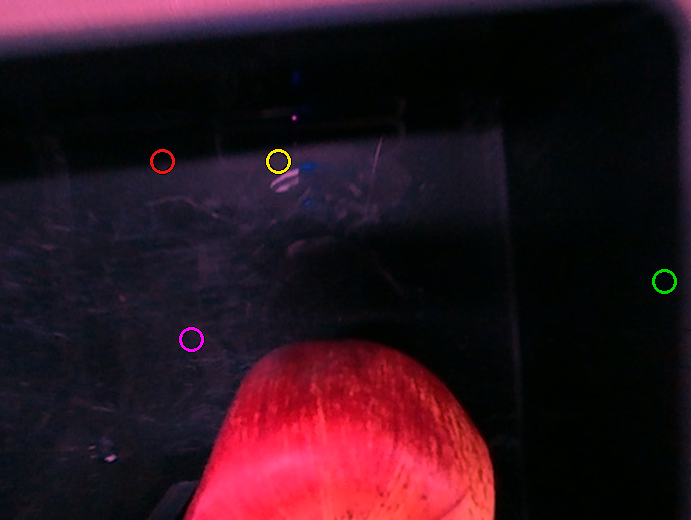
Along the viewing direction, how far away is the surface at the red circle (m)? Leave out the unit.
0.205
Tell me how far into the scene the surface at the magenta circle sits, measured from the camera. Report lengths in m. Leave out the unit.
0.217
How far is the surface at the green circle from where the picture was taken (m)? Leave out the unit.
0.144
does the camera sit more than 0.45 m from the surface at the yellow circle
no
